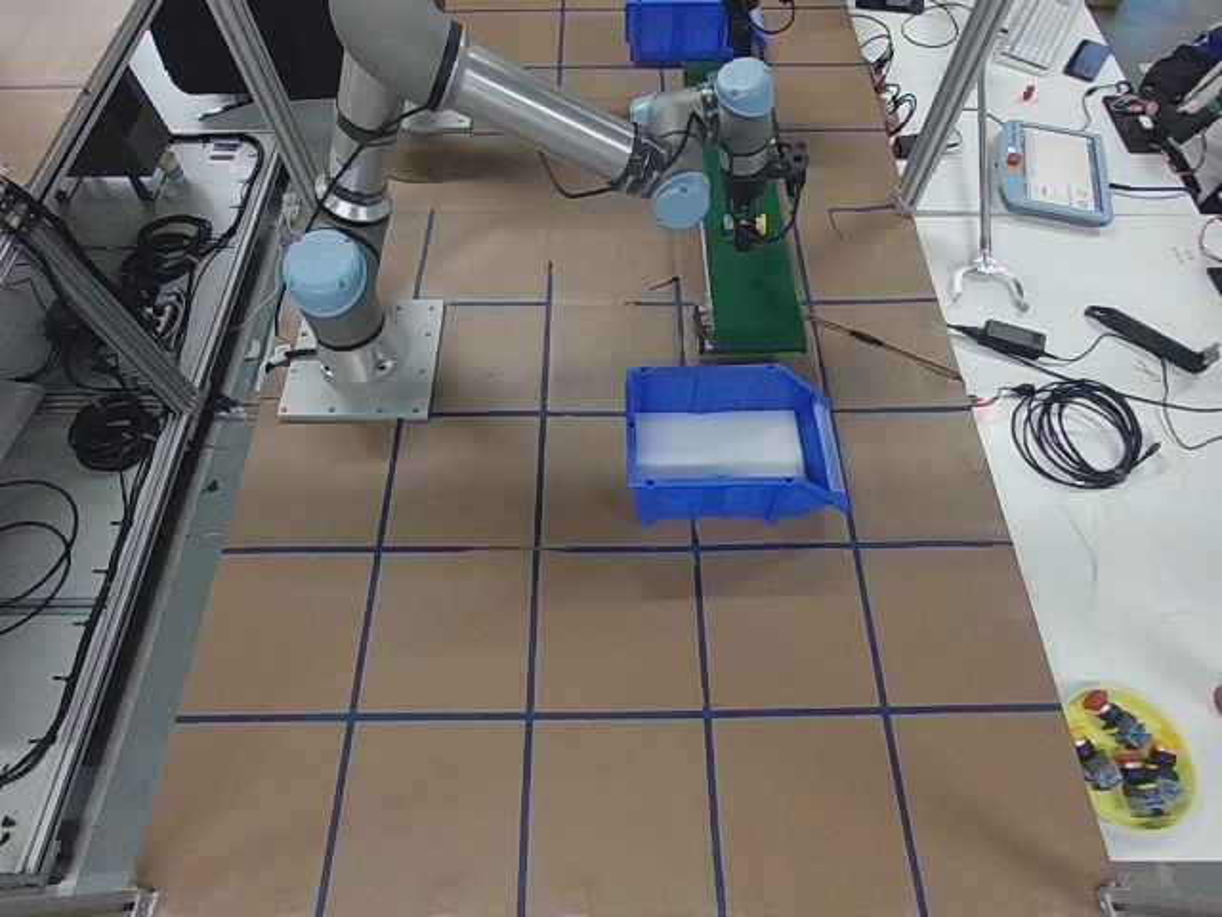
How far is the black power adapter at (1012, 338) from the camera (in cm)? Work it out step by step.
Opposite edges: (981, 330), (1042, 346)
Physical size ≈ 11.5 cm
Size in pixels = √((1042 − 981)² + (346 − 330)²) = 63 px
Focal length ≈ 700 px
Distance from the camera = focal length × physical size / size in pixels = 700 × 11.5 / 63 = 127.8 cm
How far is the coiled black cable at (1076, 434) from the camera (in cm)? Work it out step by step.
Opposite edges: (1013, 443), (1139, 424)
Physical size ≈ 22.5 cm
Size in pixels = √((1139 − 1013)² + (443 − 424)²) = 127 px
Distance from the camera = focal length × physical size / size in pixels = 700 × 22.5 / 127 = 124.0 cm
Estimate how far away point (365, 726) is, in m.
0.940
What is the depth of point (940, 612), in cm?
100.4
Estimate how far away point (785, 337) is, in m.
1.171
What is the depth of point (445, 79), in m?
0.754
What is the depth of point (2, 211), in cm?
136.9
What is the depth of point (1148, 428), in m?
1.229
